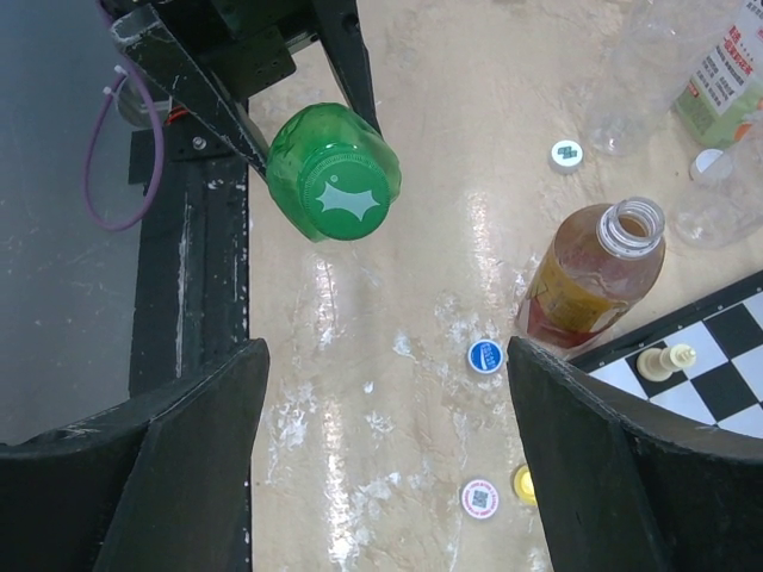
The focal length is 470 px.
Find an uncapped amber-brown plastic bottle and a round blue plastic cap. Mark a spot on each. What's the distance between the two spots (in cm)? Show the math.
Uncapped amber-brown plastic bottle: at (590, 280), depth ≈ 26.8 cm
Round blue plastic cap: at (484, 355), depth ≈ 39.1 cm
Gap in the image plane ≈ 7.0 cm
Depth gap = 39.1 − 26.8 = 12.3 cm
Distance = √(gap in the image plane² + depth gap²) = √(7.0² + 12.3²) = 14.2 cm
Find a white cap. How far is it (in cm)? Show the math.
Location: (479, 498)
Edge pixels: (466, 485), (493, 512)
Span in pixels = √((493 − 466)² + (512 − 485)²) = 38 px
Physical span ≈ 2.9 cm
Distance = focal length × physical span ÷ span in pixels = 470 × 2.9 ÷ 38 = 35.9 cm
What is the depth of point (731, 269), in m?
0.40
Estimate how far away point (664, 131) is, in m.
0.45
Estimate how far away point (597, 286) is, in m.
0.27
